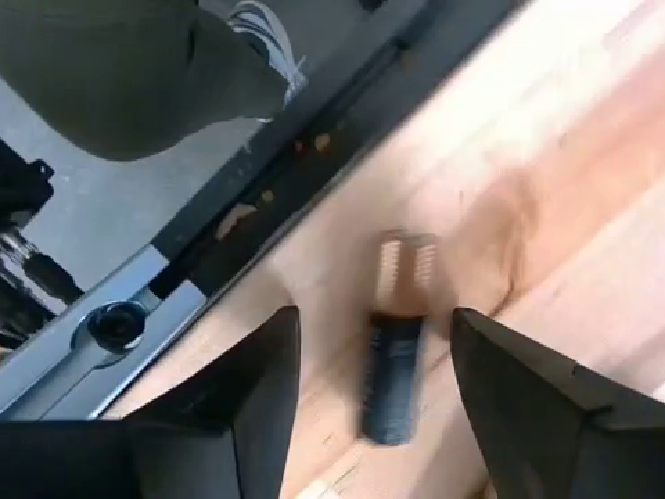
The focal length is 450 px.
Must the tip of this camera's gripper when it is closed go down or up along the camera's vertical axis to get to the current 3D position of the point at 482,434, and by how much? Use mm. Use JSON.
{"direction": "down", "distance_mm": 18}

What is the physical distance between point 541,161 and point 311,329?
63mm

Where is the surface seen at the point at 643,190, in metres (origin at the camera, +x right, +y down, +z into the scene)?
(0.069, -0.013, 0.098)

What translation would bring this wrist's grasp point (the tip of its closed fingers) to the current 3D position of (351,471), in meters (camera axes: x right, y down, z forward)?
(-0.007, 0.036, 0.002)

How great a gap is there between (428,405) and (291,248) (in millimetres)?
50

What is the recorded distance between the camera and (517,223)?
10.0 cm

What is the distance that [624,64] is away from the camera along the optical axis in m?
0.093

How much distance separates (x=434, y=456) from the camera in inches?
4.34

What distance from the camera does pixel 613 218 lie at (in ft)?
0.325

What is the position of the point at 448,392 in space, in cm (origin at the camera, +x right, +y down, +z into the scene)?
(2.8, 3.4, 10.7)

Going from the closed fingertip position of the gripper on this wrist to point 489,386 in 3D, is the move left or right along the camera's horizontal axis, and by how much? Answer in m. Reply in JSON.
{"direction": "right", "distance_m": 0.018}

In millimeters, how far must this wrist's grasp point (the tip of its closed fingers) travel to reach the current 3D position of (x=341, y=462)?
35

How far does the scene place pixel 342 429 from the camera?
10.9cm

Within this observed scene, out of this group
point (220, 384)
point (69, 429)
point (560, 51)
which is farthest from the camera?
point (560, 51)

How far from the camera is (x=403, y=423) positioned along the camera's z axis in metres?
0.106

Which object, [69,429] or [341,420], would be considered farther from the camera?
[341,420]

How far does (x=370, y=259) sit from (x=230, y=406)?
0.164 feet

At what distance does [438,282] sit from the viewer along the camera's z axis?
0.102 meters

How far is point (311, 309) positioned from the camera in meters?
0.104

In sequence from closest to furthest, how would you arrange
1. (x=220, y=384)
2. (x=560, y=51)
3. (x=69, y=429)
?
1. (x=69, y=429)
2. (x=220, y=384)
3. (x=560, y=51)

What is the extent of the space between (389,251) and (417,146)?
0.024 m

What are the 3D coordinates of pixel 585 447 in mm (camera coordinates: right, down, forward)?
(33, 26, 57)

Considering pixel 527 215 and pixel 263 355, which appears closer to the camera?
pixel 263 355

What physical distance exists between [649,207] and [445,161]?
0.155 ft

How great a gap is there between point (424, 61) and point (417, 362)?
6.6 centimetres

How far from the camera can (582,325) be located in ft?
0.341
